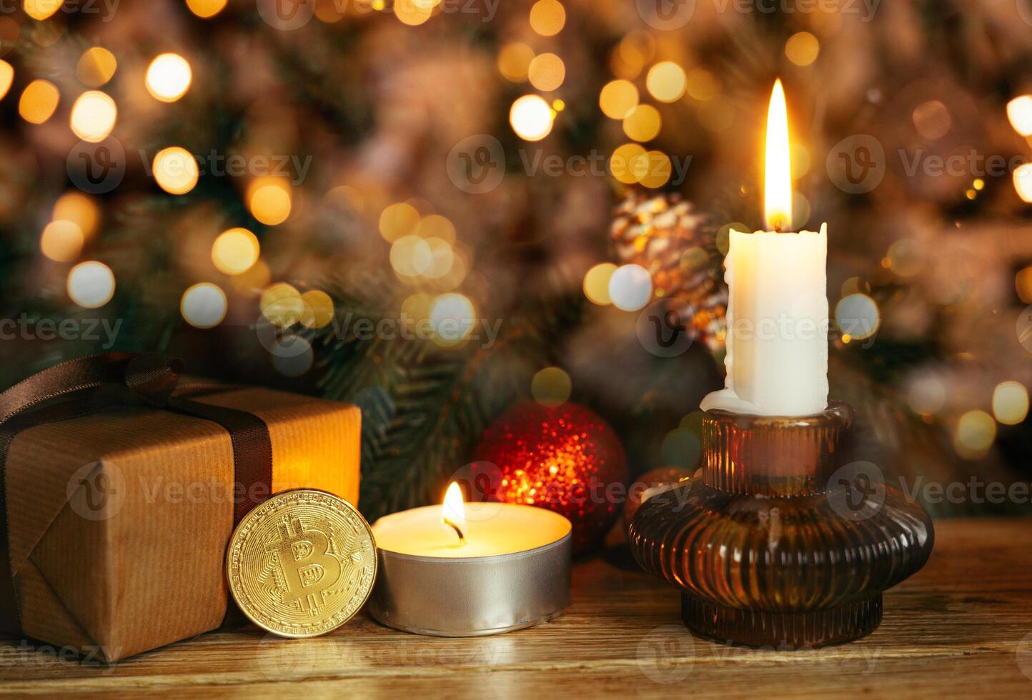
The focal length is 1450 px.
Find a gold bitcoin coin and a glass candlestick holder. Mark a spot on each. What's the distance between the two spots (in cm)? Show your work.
Gold bitcoin coin: at (301, 563), depth ≈ 40.4 cm
Glass candlestick holder: at (782, 533), depth ≈ 37.6 cm
Offset in the image plane ≈ 12.9 cm
Depth offset = 40.4 - 37.6 = 2.8 cm
Distance = √(offset in the image plane² + depth offset²) = √(12.9² + 2.8²) = 13.2 cm
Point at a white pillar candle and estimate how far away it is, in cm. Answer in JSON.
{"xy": [776, 303], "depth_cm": 37.9}
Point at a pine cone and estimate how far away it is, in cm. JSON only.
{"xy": [675, 256], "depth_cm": 47.1}
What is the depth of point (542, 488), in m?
0.453
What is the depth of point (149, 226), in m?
0.482
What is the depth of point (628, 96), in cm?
49.7
